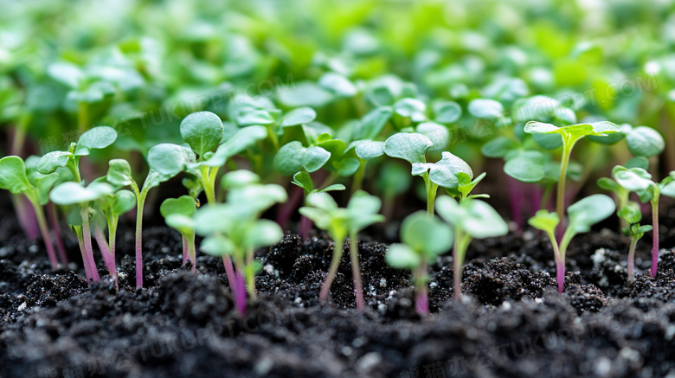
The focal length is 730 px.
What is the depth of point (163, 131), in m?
0.289
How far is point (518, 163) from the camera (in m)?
0.252
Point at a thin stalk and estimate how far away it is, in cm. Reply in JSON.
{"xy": [356, 269], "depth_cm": 21.9}
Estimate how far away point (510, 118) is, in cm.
26.6
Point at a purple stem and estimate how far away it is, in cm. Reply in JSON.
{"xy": [654, 238], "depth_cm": 24.6}
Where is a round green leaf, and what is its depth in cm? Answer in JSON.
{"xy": [202, 131], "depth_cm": 23.1}
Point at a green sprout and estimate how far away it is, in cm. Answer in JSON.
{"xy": [241, 227], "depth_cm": 19.2}
